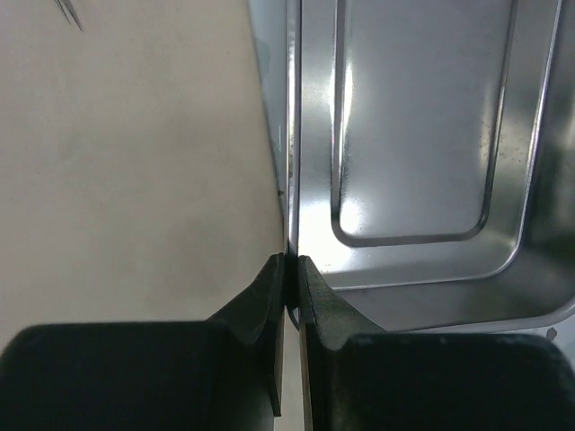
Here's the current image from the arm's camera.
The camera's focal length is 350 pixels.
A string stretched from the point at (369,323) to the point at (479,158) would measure 16cm.
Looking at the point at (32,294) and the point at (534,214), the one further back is the point at (534,214).
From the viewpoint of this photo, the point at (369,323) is 8cm away.
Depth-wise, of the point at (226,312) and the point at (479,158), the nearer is the point at (226,312).
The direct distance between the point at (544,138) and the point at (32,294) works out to 28cm.
